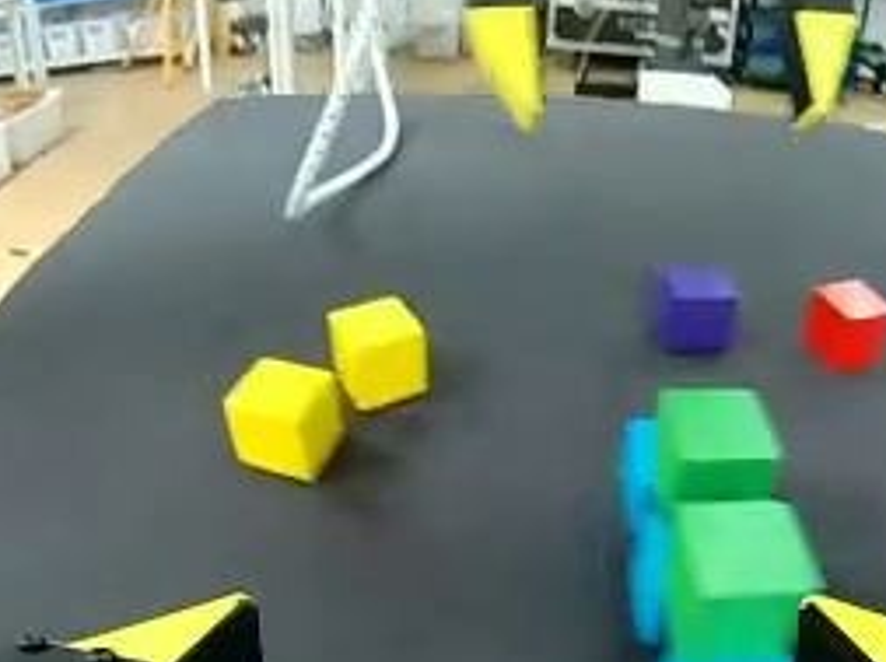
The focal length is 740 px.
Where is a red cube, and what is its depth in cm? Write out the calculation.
Pixel: (849, 323)
Endpoints: (850, 281), (850, 373)
Span in pixels = 373 - 281 = 92 px
Real span ≈ 4.4 cm
Distance = focal length · real span / span in pixels = 740 · 4.4 / 92 = 35.4 cm
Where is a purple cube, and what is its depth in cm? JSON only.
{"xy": [691, 306], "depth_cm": 32.7}
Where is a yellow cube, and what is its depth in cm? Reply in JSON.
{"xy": [288, 418], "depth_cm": 24.1}
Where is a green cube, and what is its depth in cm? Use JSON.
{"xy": [747, 569], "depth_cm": 16.4}
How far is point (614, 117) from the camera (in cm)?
61.3
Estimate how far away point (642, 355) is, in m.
0.335
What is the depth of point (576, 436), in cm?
28.8
